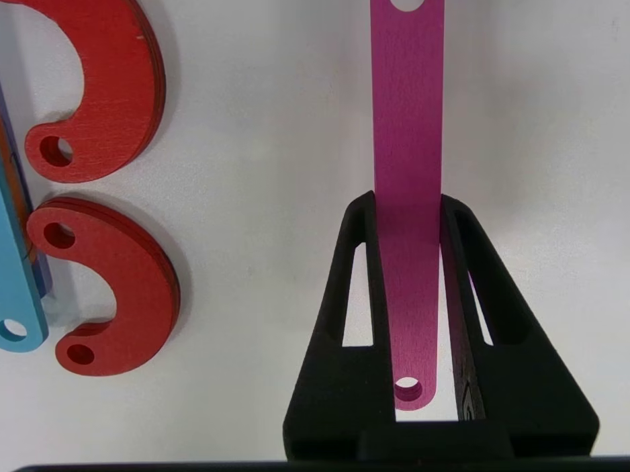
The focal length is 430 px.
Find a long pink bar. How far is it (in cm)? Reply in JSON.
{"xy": [406, 31], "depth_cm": 10.5}
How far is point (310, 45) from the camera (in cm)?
13.2
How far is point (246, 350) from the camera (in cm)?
17.6
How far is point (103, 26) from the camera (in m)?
0.120
